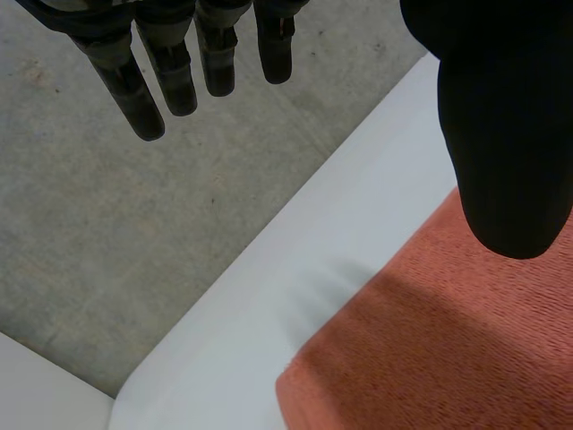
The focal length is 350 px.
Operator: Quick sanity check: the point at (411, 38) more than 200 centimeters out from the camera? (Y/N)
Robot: N.
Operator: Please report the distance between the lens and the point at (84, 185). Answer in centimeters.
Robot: 53.8 centimeters.
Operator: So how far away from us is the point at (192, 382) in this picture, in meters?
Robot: 0.415 meters.
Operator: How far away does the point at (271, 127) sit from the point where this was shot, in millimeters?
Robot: 616 millimeters.
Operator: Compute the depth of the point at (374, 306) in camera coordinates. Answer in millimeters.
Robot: 283 millimeters.
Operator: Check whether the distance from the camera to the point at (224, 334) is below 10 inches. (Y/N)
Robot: N.
